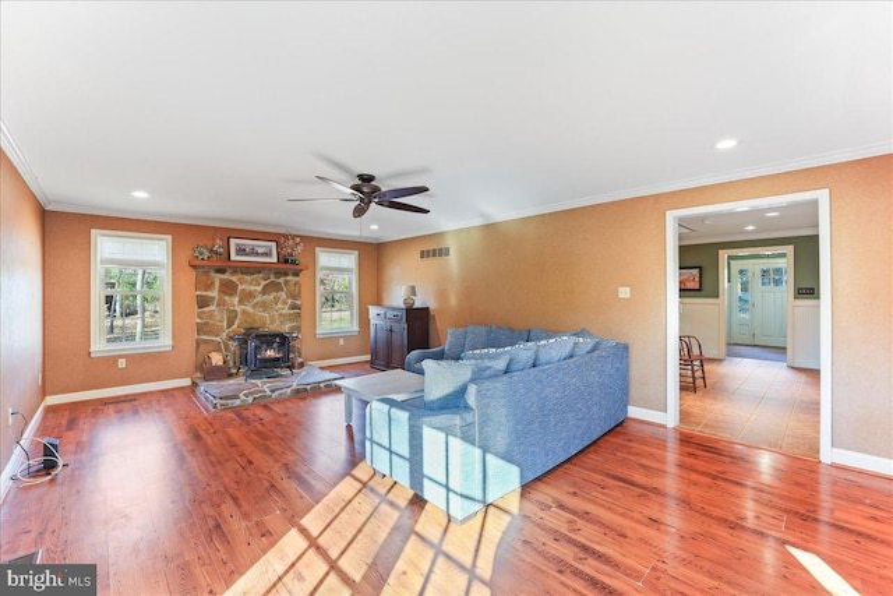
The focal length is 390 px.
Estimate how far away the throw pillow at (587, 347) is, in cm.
376.0
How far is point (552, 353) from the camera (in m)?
3.189
